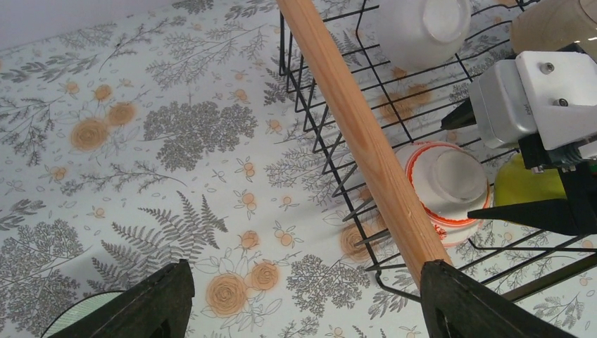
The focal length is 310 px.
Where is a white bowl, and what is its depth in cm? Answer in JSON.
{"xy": [424, 26], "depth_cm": 32.6}
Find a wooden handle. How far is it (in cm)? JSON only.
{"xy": [415, 237], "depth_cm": 13.8}
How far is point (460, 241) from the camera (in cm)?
29.0
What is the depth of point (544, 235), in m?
0.345
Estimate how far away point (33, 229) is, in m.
0.309
